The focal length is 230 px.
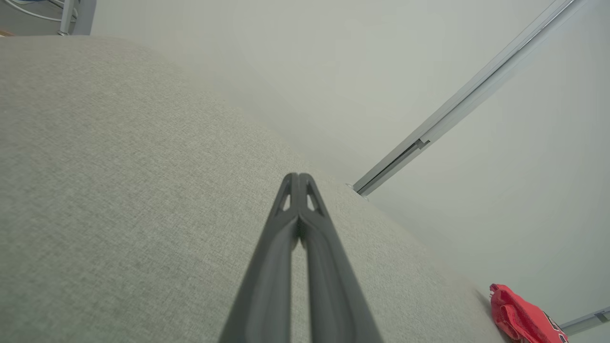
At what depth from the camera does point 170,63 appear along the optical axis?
0.414m

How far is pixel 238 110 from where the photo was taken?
1.407 ft

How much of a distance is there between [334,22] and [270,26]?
0.168 metres

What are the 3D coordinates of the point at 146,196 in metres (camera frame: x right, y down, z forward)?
(-0.133, 0.027, 0.193)

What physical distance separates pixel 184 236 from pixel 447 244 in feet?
3.055

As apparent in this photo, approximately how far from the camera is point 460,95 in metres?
0.620

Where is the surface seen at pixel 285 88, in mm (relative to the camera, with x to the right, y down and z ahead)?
(-56, -224, 682)

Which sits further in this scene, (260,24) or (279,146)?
(260,24)

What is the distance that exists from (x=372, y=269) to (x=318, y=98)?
50.2cm

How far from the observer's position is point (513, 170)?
682 mm

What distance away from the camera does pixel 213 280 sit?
17.9cm

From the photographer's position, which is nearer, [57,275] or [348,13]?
[57,275]

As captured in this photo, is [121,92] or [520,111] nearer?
[121,92]

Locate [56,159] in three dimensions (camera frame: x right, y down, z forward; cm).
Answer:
(-18.9, -0.4, 16.9)

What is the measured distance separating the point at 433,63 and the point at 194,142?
1.986 ft

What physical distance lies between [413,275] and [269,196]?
0.866 ft

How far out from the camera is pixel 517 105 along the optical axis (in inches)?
23.69

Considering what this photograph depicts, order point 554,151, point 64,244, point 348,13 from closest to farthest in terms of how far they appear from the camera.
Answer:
point 64,244, point 348,13, point 554,151

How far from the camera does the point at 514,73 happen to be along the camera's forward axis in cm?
56.9

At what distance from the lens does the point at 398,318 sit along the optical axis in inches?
10.69

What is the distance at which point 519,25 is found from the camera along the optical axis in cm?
52.4

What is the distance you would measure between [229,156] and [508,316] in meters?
0.575

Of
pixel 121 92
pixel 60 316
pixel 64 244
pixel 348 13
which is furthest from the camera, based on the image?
pixel 348 13
